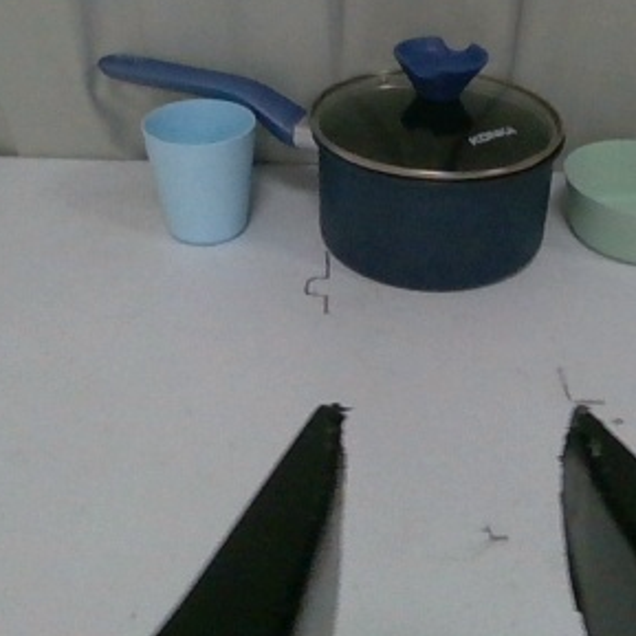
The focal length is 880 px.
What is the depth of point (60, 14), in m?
0.637
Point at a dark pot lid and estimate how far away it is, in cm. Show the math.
Pixel: (373, 122)
Edges: (311, 118), (561, 135)
Size in pixels = sqrt((561 - 311)**2 + (135 - 118)**2) = 251 px
True size ~ 16.4 cm
Depth = focal length * true size / size in pixels = 880 * 16.4 / 251 = 57.5 cm
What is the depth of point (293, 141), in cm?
63.2
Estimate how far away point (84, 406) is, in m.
0.485
